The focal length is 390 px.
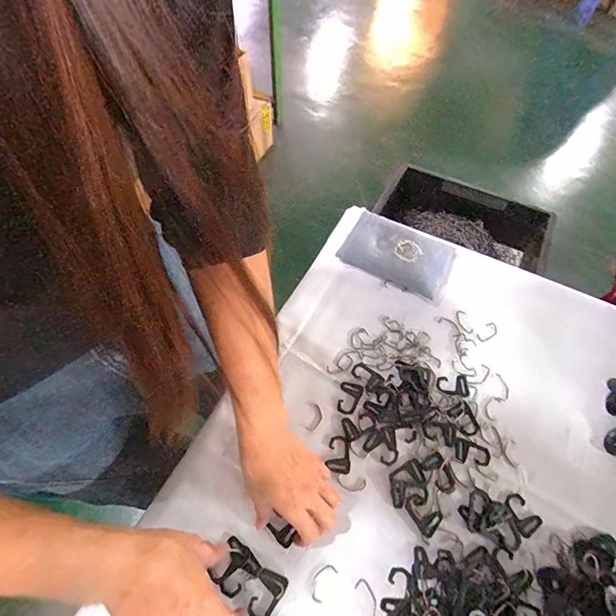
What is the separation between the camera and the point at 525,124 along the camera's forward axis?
1749 millimetres

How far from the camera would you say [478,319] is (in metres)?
0.563

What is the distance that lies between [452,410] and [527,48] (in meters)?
2.299

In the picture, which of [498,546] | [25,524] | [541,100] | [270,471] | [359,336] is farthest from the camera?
[541,100]

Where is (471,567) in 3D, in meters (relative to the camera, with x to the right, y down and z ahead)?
(0.173, 0.273, 0.397)

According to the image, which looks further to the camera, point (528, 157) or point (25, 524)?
point (528, 157)

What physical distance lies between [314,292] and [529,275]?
350 millimetres

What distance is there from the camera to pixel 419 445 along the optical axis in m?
0.468

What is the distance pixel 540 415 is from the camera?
484 mm

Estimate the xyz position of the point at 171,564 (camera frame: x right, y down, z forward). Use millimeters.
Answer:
(-104, 198, 303)

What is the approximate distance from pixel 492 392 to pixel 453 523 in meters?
0.172

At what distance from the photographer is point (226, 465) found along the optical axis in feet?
1.495

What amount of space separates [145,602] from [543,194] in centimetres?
194.7

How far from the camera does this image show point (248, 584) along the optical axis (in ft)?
1.293

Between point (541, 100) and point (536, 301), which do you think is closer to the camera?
point (536, 301)

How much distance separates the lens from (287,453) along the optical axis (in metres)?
0.378

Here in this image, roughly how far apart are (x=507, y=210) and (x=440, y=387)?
48.6 centimetres

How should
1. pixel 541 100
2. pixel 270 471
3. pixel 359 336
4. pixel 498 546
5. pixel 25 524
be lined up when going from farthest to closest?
pixel 541 100, pixel 359 336, pixel 498 546, pixel 270 471, pixel 25 524

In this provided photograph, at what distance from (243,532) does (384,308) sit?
34.2 centimetres

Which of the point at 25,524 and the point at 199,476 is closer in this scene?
the point at 25,524

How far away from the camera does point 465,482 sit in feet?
1.462

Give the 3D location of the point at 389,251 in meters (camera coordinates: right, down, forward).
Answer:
(0.129, -0.088, 0.599)

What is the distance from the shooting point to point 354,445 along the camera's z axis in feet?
1.536
